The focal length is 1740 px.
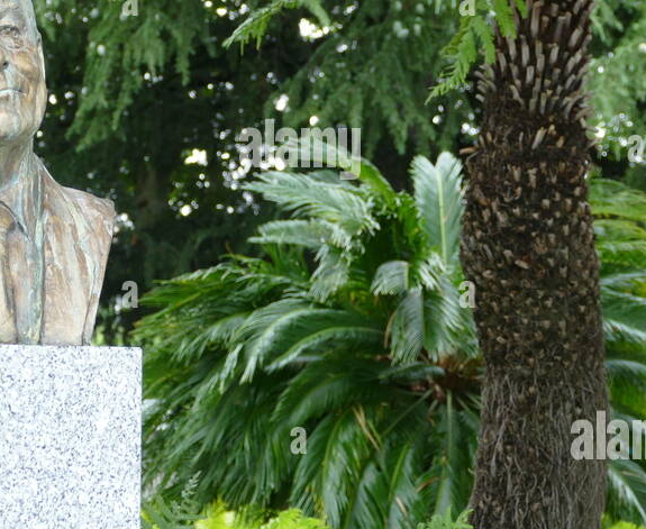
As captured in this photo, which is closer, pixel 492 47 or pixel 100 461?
pixel 100 461

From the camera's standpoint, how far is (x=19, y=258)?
16.8 feet

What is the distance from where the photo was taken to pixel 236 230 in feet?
47.9

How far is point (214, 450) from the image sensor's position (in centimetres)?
1007

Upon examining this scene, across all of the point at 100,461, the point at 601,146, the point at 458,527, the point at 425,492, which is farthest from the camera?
the point at 601,146

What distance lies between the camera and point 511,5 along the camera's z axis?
6.59 meters

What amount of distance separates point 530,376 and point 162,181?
8.75 m

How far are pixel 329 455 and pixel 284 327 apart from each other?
0.75m

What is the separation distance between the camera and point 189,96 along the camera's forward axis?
48.2 feet

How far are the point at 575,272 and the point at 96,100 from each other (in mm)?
6273

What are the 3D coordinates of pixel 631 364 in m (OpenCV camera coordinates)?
(1.77, 0.57, 10.00)

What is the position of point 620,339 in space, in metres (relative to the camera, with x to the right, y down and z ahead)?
(1.70, 0.43, 10.01)

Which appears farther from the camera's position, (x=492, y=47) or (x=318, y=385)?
(x=318, y=385)

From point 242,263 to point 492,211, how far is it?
607 centimetres

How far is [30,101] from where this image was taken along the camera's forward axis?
505 centimetres

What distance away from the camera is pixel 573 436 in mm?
6729

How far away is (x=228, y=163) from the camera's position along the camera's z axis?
48.9ft

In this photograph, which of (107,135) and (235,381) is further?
(107,135)

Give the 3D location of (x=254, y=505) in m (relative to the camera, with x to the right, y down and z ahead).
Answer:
(-0.38, 1.35, 9.79)

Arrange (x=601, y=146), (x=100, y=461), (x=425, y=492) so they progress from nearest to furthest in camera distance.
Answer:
(x=100, y=461)
(x=425, y=492)
(x=601, y=146)

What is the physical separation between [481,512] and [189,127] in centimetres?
846

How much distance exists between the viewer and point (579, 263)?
669 cm

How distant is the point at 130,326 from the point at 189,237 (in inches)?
34.7
